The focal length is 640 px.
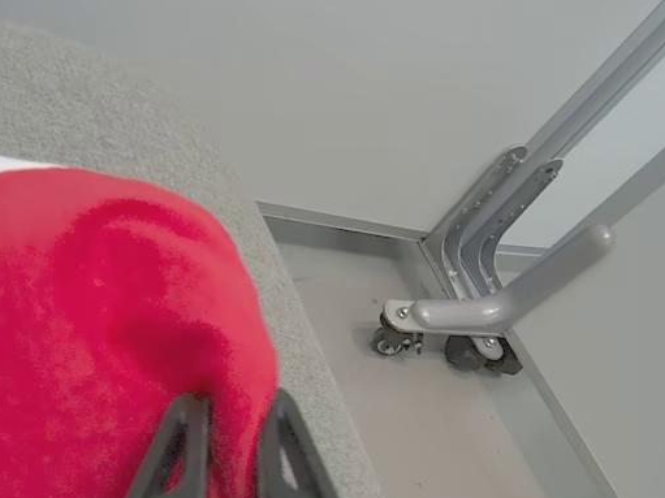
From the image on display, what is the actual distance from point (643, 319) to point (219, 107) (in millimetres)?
461

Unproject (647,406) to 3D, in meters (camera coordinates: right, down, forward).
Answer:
(0.297, 0.152, 0.653)

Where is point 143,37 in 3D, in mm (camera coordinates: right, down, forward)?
(-163, -181, 561)

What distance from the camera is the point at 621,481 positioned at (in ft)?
2.135

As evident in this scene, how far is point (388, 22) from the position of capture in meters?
0.634

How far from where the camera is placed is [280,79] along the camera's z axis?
64.1 cm

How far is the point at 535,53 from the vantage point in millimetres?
716

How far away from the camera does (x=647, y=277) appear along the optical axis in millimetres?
684

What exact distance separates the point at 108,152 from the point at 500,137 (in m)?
0.622

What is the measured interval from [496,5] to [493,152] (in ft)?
0.634

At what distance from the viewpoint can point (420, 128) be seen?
2.441 feet

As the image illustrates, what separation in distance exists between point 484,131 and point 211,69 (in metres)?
0.329

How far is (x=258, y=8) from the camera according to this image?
0.580 meters

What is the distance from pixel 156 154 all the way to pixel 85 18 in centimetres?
34.1

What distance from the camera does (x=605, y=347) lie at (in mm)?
695

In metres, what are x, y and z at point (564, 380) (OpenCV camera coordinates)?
(0.242, 0.141, 0.717)

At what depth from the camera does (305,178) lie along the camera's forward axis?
748 mm
